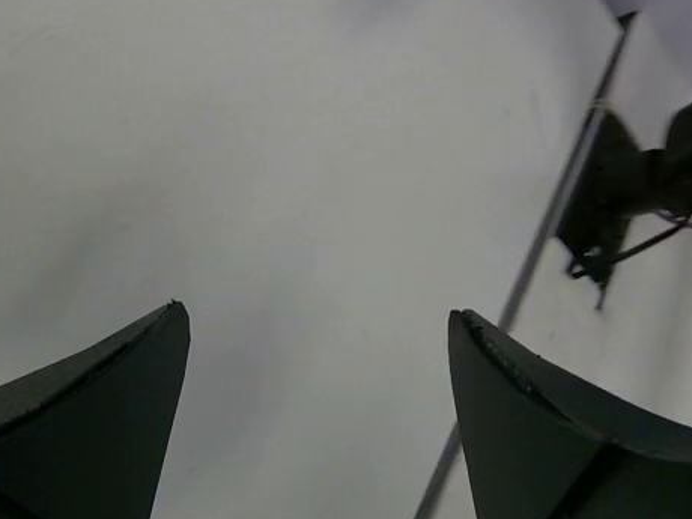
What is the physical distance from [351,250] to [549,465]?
344 millimetres

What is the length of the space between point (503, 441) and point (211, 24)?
0.356 metres

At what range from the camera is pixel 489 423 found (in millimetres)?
113

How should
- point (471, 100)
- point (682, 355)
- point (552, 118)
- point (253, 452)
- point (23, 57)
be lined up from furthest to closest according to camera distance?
point (682, 355) → point (552, 118) → point (471, 100) → point (253, 452) → point (23, 57)

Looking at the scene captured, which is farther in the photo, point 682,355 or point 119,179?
point 682,355

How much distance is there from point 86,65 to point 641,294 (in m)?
0.598

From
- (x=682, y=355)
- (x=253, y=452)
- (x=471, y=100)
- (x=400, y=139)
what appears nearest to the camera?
(x=253, y=452)

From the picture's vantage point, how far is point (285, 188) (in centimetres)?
39.7

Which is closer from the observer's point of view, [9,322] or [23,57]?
[9,322]

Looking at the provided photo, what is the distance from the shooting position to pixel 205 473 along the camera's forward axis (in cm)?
33.6

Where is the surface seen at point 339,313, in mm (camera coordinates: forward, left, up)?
(408, 5, -37)

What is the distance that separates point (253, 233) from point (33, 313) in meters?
0.136

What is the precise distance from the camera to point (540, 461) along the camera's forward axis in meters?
0.084

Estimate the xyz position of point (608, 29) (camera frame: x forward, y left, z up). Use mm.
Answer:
(704, -317, 278)

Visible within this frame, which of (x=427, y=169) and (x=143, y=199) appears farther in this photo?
(x=427, y=169)

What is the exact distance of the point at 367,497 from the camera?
15.71 inches

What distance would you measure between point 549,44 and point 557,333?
30.7 cm

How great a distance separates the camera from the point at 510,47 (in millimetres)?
577

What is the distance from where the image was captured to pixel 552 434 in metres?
0.080

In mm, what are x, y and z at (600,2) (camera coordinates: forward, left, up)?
(705, -309, 312)

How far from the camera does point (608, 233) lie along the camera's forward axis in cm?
60.6

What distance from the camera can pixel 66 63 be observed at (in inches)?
12.79

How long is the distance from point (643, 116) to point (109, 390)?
745 mm
